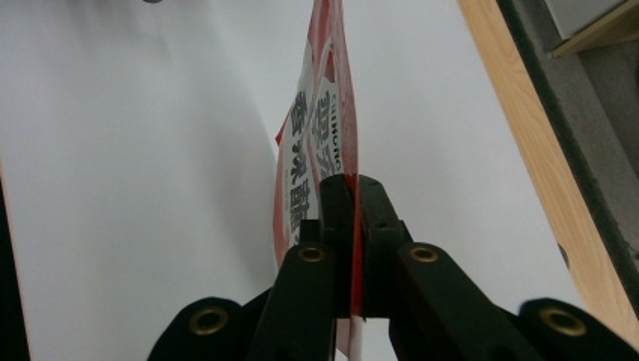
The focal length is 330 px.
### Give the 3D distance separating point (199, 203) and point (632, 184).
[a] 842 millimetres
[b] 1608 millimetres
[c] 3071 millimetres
[b] 1608 millimetres

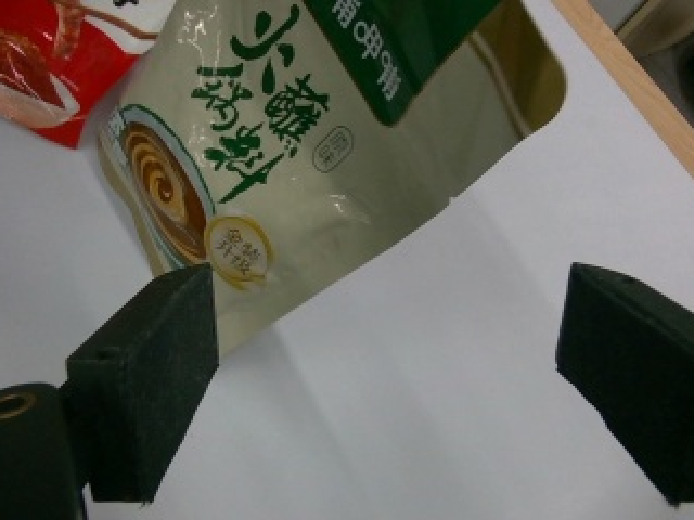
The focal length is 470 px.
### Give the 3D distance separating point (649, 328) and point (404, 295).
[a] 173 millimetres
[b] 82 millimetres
[a] 173 millimetres

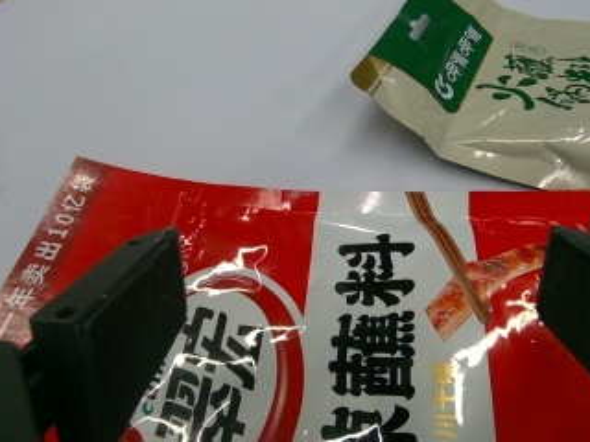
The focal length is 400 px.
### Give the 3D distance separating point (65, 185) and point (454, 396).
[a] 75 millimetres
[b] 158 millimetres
[b] 158 millimetres

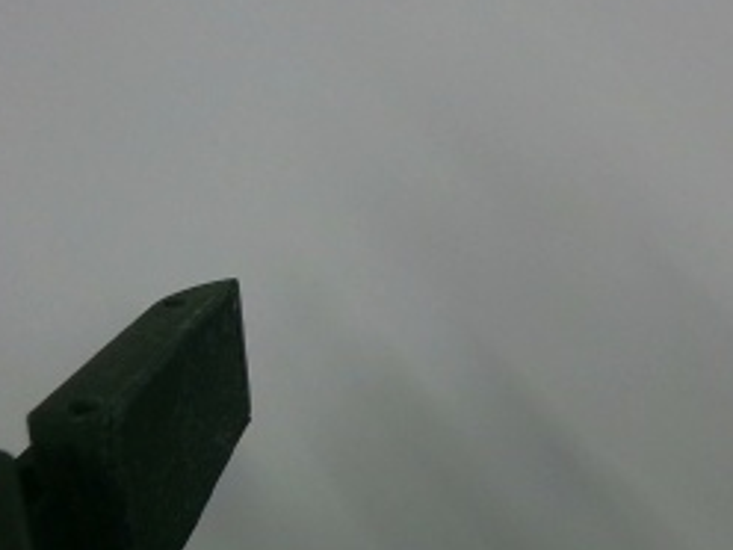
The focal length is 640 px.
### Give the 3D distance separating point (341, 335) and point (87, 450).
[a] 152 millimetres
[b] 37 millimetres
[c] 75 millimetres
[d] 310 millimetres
[c] 75 millimetres

